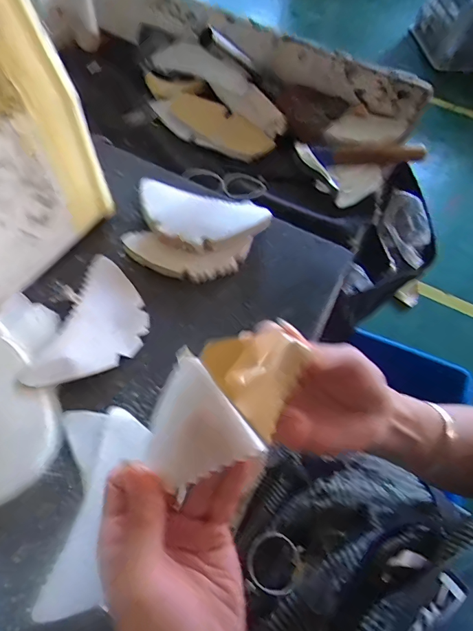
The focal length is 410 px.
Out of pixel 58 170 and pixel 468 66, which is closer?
pixel 58 170

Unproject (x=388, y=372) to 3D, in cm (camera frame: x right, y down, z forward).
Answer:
(33.3, 12.4, 90.6)

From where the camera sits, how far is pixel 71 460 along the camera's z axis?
0.34 meters

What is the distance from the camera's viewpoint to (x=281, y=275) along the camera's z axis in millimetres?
459

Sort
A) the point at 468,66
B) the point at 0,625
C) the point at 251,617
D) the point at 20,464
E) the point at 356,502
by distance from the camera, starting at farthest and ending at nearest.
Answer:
the point at 468,66
the point at 356,502
the point at 251,617
the point at 20,464
the point at 0,625

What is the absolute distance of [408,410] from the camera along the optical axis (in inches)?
12.93

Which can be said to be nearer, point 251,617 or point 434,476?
point 434,476

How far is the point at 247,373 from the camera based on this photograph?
23.3 cm

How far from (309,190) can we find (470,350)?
1.27 meters

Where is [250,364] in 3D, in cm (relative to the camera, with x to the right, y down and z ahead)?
(0.8, 2.8, 23.5)

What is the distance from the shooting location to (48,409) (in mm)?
354

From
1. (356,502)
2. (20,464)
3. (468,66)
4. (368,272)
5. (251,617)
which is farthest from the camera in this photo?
(468,66)

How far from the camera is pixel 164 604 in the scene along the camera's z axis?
0.653ft

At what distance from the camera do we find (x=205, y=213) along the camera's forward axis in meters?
0.45

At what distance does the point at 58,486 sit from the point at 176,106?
51.2 cm

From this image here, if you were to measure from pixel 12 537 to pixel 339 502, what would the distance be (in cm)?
30.7

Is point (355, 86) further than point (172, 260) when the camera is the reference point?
Yes

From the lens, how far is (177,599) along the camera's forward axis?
203mm

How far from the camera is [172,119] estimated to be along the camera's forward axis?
58.2cm

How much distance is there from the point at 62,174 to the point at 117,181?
13.3 centimetres

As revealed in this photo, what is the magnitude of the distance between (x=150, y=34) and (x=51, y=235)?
427 millimetres

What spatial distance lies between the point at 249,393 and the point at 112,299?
235mm

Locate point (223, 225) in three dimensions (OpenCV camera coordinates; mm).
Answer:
(-14, -97, 445)
